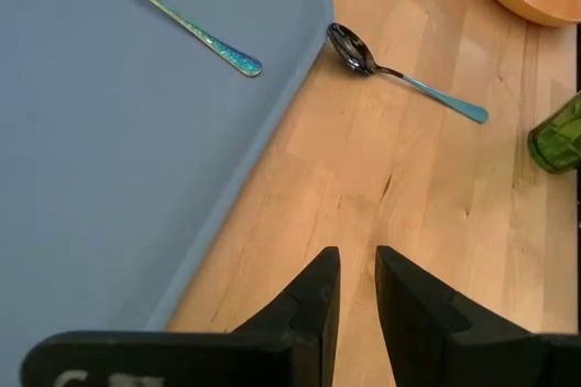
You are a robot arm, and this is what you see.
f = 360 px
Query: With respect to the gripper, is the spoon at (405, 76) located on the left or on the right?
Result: right
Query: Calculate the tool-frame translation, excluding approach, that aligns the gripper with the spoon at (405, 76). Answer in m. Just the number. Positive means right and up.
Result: 0.080, 0.051
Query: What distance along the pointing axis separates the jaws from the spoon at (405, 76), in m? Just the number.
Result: 0.306
